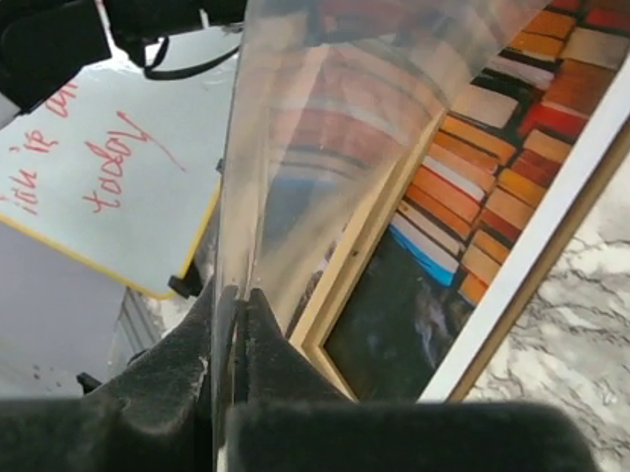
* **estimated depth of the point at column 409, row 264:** 0.401 m
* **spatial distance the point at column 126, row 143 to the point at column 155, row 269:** 0.145 m
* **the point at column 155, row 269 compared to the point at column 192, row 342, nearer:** the point at column 192, row 342
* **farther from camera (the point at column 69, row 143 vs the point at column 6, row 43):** the point at column 69, row 143
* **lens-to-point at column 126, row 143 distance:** 0.606 m
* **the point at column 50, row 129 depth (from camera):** 0.609 m
